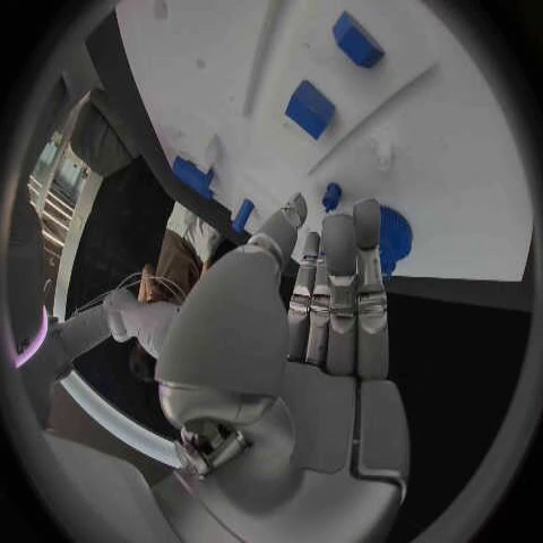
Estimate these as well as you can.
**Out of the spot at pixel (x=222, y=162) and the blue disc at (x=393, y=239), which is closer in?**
The blue disc at (x=393, y=239) is closest.

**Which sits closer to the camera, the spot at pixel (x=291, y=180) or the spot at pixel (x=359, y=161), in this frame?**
It's the spot at pixel (x=359, y=161).

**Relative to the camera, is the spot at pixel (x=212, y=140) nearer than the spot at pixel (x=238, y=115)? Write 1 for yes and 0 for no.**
0

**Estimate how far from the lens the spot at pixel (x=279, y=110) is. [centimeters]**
Around 7.9 cm.

